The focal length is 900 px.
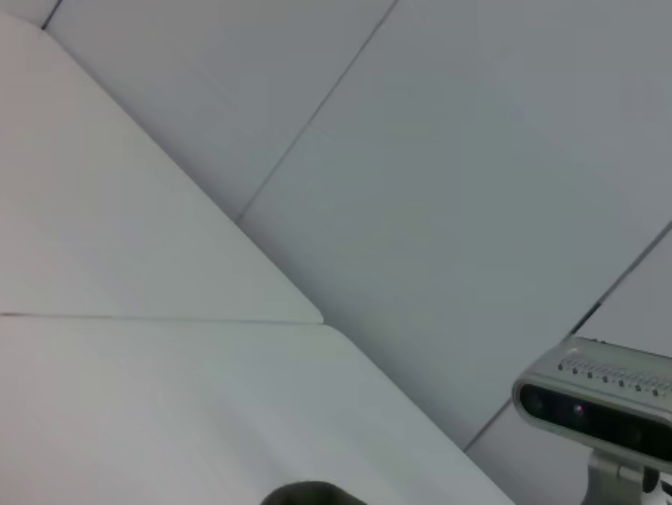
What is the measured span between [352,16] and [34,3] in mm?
428

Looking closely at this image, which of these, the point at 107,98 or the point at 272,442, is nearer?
the point at 272,442

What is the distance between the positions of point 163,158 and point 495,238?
0.410 meters

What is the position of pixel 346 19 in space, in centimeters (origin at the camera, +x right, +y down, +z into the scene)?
(1.2, -26.5, 104.4)

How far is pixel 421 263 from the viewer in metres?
0.992

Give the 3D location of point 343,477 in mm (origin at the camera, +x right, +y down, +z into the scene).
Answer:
(6, 175, 691)

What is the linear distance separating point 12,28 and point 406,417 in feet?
2.202

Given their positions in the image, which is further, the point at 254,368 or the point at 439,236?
the point at 439,236

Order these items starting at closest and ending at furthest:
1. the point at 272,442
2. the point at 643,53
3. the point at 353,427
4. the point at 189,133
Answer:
the point at 272,442
the point at 353,427
the point at 643,53
the point at 189,133

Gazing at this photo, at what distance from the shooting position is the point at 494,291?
95.8cm

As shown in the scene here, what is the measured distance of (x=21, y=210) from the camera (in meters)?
0.718

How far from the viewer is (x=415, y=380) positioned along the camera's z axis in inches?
38.76

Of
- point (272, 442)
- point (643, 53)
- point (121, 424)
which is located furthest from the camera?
point (643, 53)

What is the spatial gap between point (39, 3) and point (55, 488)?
0.874 metres

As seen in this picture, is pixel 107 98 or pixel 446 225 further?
pixel 107 98

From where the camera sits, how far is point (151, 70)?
3.767 ft

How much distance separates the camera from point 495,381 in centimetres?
95.1

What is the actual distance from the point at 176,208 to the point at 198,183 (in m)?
0.152

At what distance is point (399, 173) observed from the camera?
1009 mm

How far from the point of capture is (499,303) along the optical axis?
37.55 inches

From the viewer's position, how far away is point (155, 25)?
1.147m

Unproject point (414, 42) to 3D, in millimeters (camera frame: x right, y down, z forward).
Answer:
(86, -232, 1011)

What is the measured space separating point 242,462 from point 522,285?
1.439ft
